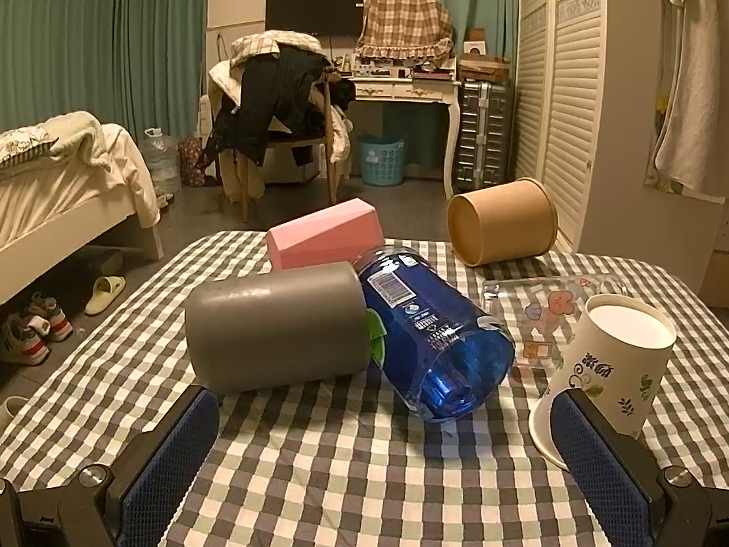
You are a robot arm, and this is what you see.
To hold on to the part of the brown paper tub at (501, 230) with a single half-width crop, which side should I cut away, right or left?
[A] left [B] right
[A]
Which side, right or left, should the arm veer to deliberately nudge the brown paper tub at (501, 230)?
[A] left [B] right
[B]
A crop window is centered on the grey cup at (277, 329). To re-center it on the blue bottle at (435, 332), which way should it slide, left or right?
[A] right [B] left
[A]
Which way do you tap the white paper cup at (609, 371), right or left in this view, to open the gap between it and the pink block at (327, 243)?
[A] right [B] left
[A]
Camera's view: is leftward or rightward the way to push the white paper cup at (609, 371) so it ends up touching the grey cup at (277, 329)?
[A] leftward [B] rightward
[A]
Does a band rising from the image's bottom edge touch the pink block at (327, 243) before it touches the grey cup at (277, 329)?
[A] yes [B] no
[B]
